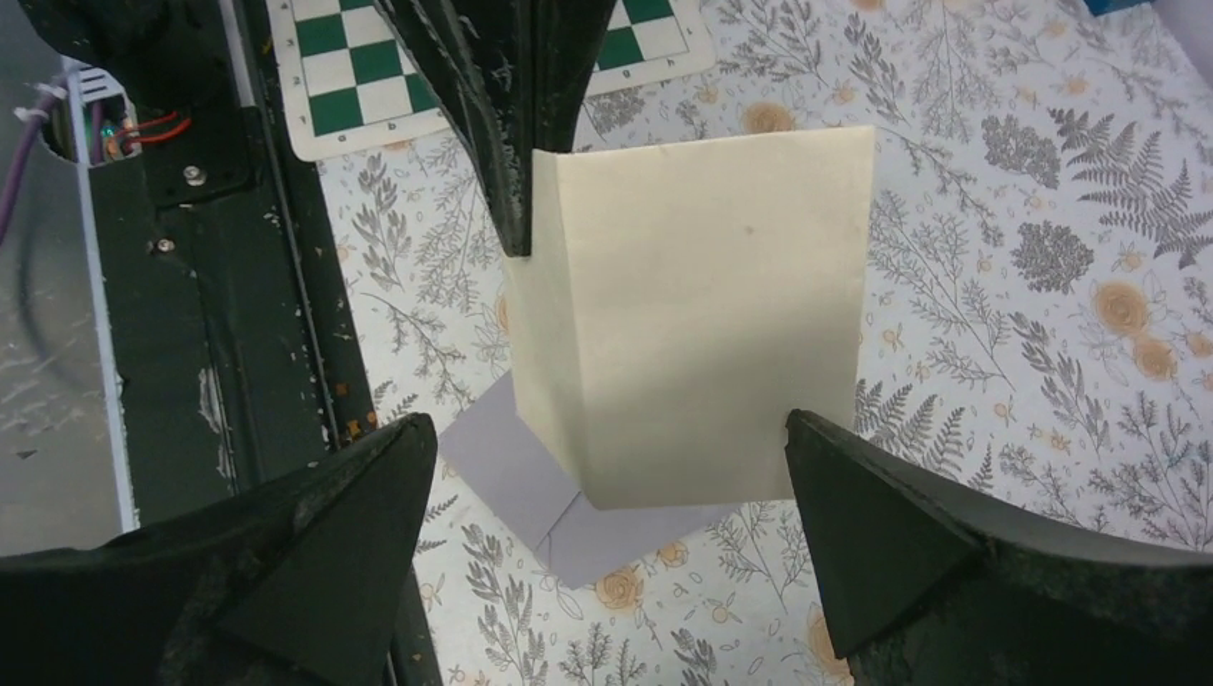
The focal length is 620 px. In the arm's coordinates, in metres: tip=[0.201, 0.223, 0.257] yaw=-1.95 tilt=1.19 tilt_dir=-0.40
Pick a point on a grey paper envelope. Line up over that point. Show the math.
Grey paper envelope: pixel (582, 539)
Where the gripper would land: (608, 426)
Gap right in the image ≈ -0.010 m
Gap up in the image ≈ -0.023 m
Image right, in the arm's axes = (cos(yaw), sin(yaw)) = (cos(-1.95), sin(-1.95)) = (-0.370, -0.929)
Image up, in the arm's axes = (-sin(yaw), cos(yaw)) = (0.929, -0.370)
Move = gap right × image right + gap up × image up = -0.010 × (-0.370, -0.929) + (-0.023) × (0.929, -0.370) = (-0.018, 0.018) m
New position = tip + move = (0.201, 0.223) + (-0.018, 0.018) = (0.183, 0.241) m
Distance to move = √((-0.018)² + 0.018²) = 0.025 m
Lined up to begin with (within 0.02 m)? 0.025 ≥ 0.02, so no
